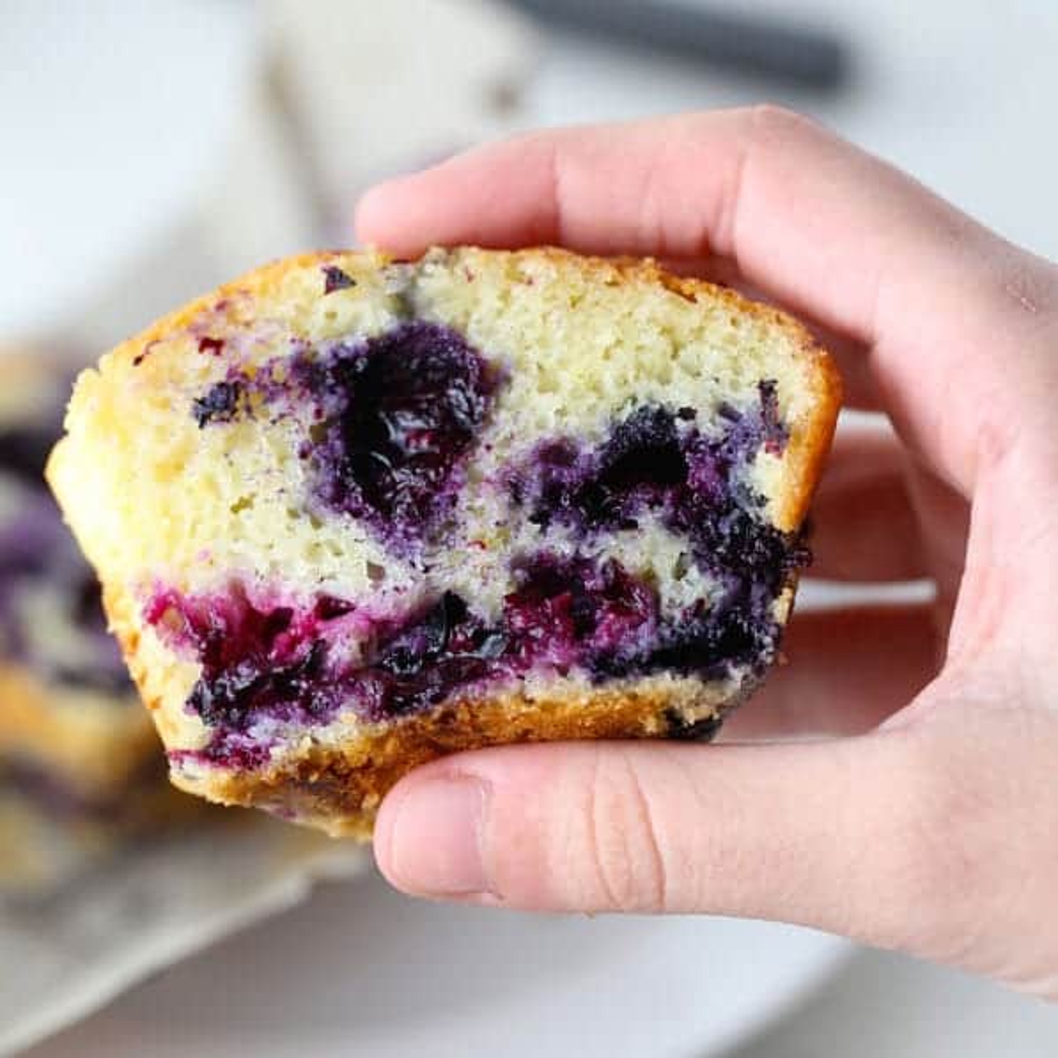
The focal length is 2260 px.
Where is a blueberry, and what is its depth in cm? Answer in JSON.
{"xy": [397, 426], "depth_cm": 22.9}
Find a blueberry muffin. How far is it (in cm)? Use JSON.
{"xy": [442, 514], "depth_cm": 22.6}
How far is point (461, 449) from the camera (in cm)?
22.9
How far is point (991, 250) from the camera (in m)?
0.243
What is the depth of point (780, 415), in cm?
22.8
